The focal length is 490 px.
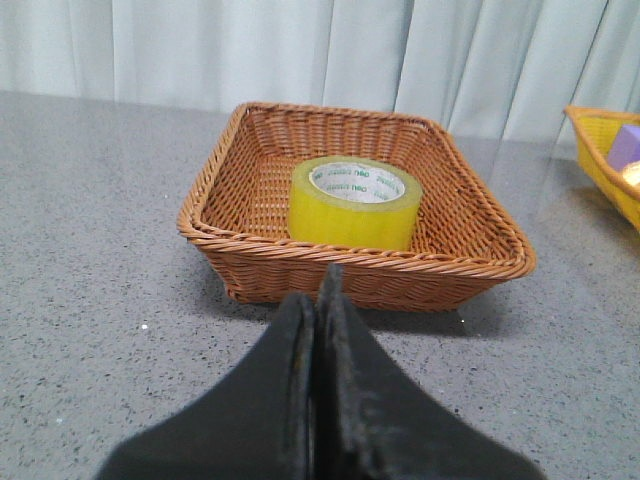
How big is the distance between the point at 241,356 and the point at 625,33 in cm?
76.4

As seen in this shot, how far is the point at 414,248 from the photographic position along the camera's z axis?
0.428 m

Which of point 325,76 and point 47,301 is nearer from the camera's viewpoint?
point 47,301

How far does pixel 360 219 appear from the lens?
36.5cm

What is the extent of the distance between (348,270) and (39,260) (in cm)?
23.9

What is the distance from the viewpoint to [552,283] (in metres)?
0.423

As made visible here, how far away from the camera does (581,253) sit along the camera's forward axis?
1.558 feet

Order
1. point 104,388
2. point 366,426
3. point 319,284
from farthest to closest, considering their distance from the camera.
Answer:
point 319,284
point 104,388
point 366,426

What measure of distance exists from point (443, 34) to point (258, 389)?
738mm

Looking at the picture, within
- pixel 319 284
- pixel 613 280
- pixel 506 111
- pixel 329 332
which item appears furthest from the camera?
pixel 506 111

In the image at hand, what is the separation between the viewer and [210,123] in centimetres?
71.6

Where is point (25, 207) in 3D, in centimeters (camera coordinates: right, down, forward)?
(-26.5, -0.9, 44.4)

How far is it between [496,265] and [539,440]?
102mm

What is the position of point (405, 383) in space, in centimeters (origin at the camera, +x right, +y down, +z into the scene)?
(1.4, 2.7, 7.9)

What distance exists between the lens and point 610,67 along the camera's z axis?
0.776m

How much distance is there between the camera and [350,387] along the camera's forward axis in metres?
0.075

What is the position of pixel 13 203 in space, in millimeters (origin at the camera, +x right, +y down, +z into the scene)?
(-278, -13, 447)

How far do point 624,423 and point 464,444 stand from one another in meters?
0.293

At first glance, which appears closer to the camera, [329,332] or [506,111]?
[329,332]

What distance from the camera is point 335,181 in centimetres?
44.7

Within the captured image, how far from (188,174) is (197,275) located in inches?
7.90

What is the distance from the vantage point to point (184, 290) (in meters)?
0.360

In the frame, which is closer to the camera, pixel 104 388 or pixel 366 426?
pixel 366 426
